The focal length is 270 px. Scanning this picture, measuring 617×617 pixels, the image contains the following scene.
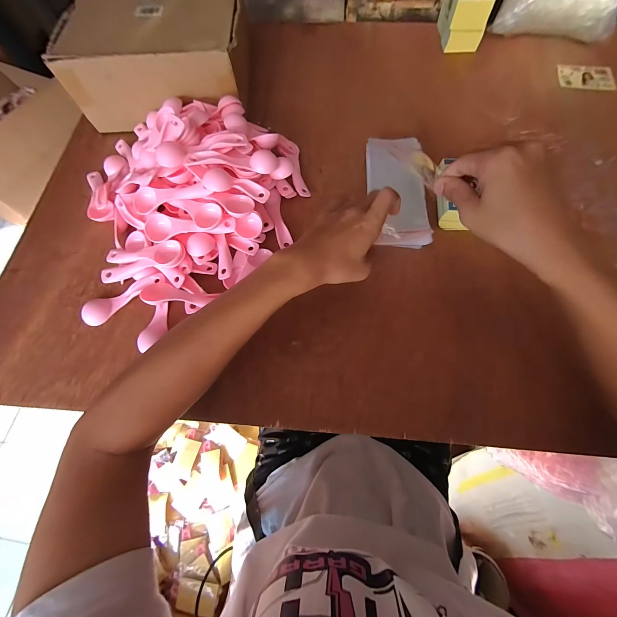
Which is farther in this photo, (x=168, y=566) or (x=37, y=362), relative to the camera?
(x=168, y=566)

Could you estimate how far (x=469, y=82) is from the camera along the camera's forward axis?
0.489 metres

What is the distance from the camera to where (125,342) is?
1.094 ft

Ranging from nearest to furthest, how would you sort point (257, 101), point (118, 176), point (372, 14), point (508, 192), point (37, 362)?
1. point (508, 192)
2. point (37, 362)
3. point (118, 176)
4. point (257, 101)
5. point (372, 14)

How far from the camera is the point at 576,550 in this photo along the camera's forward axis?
28.32 inches

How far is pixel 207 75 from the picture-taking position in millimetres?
387

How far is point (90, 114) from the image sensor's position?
0.439 meters

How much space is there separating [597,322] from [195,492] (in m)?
0.873

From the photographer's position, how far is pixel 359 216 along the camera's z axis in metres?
0.274

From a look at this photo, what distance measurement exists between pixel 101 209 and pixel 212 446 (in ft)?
2.078

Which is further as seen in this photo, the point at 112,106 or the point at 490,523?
the point at 490,523

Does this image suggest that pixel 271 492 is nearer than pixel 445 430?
No

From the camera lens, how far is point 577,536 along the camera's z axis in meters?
0.713

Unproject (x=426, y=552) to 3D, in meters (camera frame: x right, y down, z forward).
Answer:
(0.144, 0.298, 0.327)

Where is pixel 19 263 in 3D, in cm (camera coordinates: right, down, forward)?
(-41.2, -6.4, 38.1)

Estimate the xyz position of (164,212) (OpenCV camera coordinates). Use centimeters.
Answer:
(-19.9, -13.3, 36.8)

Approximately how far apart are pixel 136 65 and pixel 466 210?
1.516ft

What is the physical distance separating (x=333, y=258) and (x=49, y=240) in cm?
43.0

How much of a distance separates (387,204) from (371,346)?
15.9cm

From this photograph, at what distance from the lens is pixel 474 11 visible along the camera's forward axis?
466 mm

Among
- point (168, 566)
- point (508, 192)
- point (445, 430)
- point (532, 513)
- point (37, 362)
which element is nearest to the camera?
point (508, 192)

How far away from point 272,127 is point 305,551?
593 millimetres

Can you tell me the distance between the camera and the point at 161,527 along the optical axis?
0.705 metres
